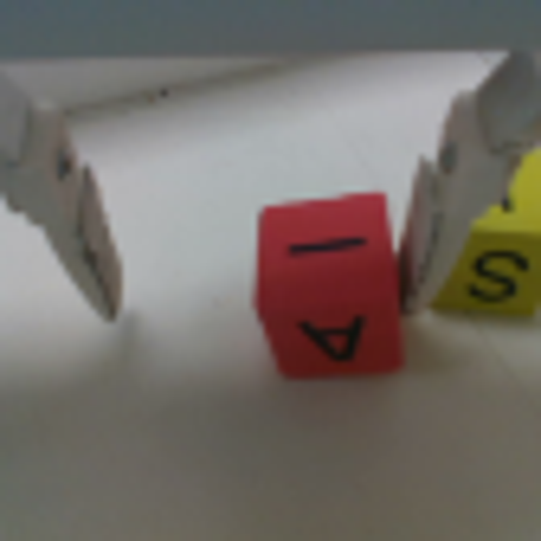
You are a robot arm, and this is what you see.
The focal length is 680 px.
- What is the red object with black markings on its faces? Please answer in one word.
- Block
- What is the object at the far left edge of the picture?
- It is one of the gripper's fingers.
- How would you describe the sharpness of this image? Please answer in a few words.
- Soft and somewhat blurry.
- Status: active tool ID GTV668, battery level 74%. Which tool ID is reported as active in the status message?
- The active tool ID is GTV668.
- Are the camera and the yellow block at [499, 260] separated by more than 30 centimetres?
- no
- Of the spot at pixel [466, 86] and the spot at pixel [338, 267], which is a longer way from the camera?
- the spot at pixel [466, 86]
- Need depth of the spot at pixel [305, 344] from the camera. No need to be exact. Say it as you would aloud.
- seventeen centimetres
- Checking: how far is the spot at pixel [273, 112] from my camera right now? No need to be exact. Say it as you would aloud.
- twenty-four centimetres
